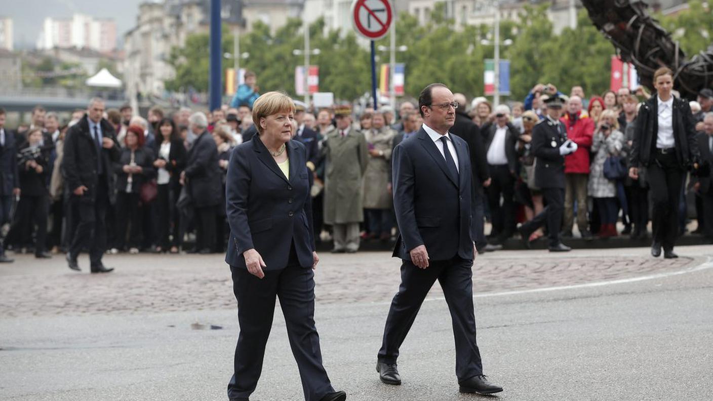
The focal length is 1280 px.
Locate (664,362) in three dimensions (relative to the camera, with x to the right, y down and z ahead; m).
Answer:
(1.98, 1.04, 8.21)

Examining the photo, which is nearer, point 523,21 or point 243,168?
point 243,168

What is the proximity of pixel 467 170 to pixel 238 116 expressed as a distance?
12.2m

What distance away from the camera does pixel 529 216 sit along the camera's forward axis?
17266 mm

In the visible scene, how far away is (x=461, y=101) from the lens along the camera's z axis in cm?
1616

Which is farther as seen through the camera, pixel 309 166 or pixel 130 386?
pixel 309 166

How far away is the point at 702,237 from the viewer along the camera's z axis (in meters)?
16.7

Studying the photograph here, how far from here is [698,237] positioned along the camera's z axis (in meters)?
16.7

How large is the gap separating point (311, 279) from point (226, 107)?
45.4 feet

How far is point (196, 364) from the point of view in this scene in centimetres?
899

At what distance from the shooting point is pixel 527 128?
17.1 m

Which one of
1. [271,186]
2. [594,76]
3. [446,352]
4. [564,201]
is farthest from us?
[594,76]

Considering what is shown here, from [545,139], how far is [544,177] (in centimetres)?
48

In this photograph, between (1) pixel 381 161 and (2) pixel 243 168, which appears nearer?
(2) pixel 243 168

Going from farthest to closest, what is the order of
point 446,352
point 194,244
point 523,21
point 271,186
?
point 523,21, point 194,244, point 446,352, point 271,186

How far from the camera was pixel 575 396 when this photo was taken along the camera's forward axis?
7426 millimetres

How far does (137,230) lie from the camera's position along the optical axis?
19.1 m

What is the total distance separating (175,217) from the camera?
1911cm

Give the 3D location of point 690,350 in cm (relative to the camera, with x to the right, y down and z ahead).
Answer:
(224, 101, 856)

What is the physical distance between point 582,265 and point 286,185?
22.5 ft

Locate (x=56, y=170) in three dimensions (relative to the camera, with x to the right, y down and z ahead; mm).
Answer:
(-4468, -442, 19047)

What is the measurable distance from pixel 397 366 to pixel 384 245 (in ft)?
30.8

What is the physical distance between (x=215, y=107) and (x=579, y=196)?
726cm
